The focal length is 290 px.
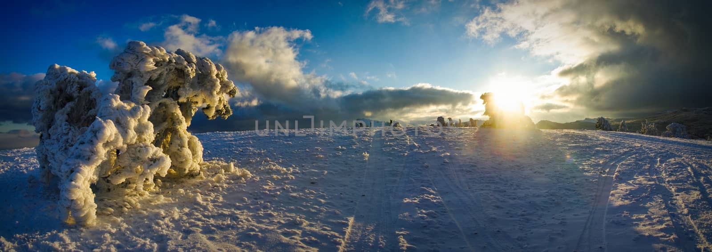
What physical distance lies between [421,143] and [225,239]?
14510mm

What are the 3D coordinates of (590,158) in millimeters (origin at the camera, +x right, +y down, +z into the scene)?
(12721, 1776, 16000)

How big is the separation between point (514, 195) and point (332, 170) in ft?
25.5

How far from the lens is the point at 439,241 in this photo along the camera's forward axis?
7.80 metres

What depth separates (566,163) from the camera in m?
15.3

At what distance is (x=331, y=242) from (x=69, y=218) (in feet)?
20.7

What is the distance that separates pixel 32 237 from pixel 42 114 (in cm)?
483

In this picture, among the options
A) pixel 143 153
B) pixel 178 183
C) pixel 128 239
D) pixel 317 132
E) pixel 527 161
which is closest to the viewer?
pixel 128 239

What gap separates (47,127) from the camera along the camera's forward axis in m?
9.53

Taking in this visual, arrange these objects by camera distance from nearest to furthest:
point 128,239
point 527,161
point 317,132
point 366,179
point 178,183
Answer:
point 128,239, point 178,183, point 366,179, point 527,161, point 317,132

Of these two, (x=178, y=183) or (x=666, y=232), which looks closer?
(x=666, y=232)

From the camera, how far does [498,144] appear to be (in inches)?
759

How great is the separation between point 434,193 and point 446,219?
229 cm

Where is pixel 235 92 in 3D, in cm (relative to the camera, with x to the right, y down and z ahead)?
(-534, -148, 1302)

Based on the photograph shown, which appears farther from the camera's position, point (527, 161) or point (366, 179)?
point (527, 161)

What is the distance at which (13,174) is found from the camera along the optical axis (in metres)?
11.4

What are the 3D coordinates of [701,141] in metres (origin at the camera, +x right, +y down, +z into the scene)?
(27.26, 1.21, 23.25)

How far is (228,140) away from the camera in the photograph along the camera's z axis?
68.9ft

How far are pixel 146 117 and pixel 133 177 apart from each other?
2065 mm

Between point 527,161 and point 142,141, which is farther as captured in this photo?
point 527,161

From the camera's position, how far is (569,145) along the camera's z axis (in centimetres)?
1919

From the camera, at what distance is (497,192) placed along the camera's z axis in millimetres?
11406

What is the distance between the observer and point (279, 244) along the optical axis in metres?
7.23
